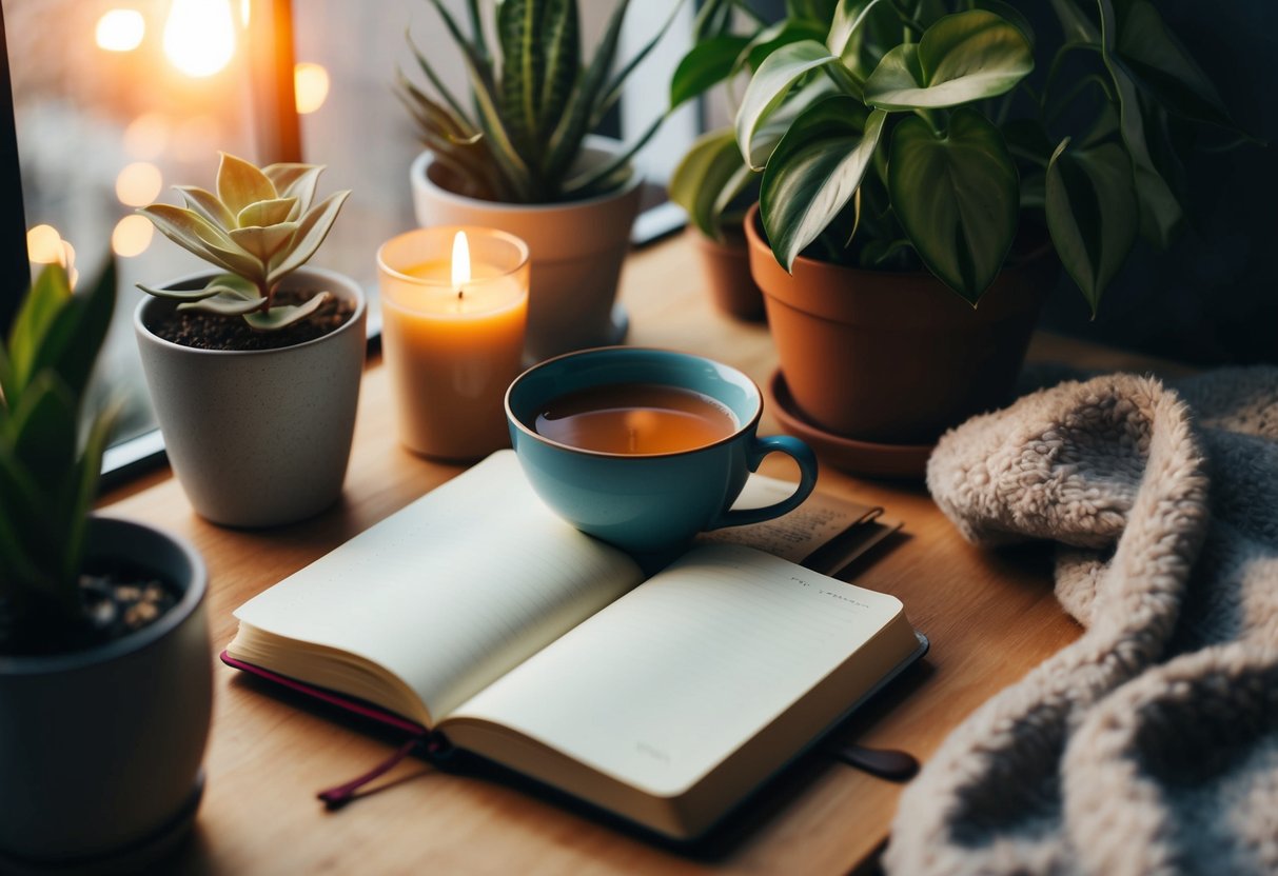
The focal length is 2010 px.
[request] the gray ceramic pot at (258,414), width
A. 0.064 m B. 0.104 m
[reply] B.
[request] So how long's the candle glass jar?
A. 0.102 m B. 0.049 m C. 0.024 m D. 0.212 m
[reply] A.
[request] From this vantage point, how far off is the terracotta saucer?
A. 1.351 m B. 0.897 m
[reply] B.
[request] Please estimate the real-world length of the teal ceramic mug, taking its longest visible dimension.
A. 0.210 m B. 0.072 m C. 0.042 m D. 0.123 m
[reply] D.
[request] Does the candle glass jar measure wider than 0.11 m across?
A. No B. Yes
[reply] A.
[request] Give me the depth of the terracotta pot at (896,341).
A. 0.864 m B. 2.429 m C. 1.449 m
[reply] A.
